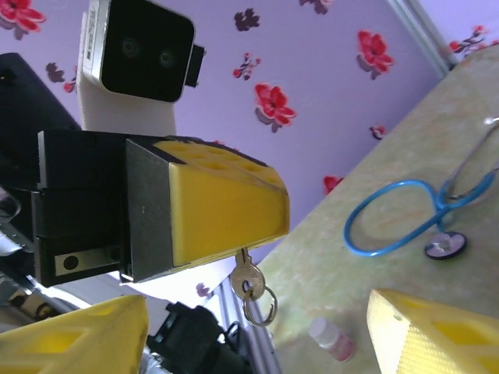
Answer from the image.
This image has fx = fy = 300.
Depth aside, aligning with the small bottle seen at (332, 339) needs a move of 3.5 inches right and 8.7 inches down.
The blue stethoscope seen at (446, 245) lies to the gripper's right.
The TCP must translate sideways to align with the key seen at (249, 279), by 0.1 inches left.
The depth of the blue stethoscope seen at (446, 245) is 13.5 inches.
